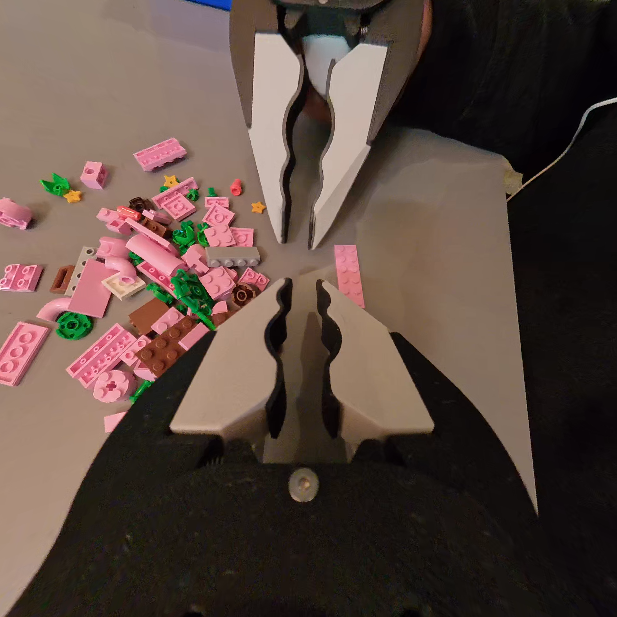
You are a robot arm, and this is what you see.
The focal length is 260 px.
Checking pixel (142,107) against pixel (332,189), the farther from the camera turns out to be pixel (142,107).
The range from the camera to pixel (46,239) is 16.3 cm.
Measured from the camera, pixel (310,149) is 21.6 cm away.
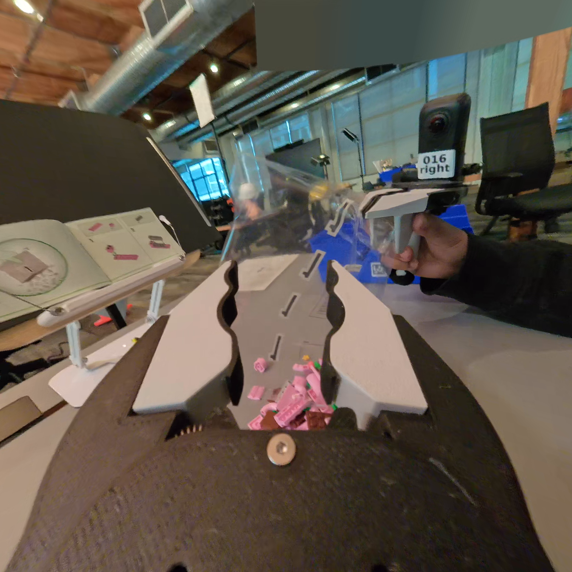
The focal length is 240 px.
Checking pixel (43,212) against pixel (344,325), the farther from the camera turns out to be pixel (43,212).
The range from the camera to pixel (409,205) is 21.0 cm.
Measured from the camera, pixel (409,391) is 6.5 cm away.
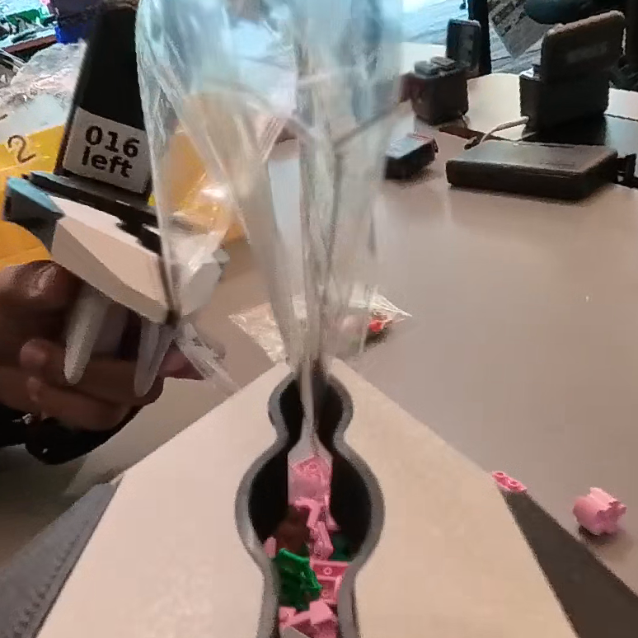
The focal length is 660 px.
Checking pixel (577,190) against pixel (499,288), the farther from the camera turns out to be pixel (577,190).
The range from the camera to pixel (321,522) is 26.7 cm.
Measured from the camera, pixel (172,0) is 12.3 cm away.
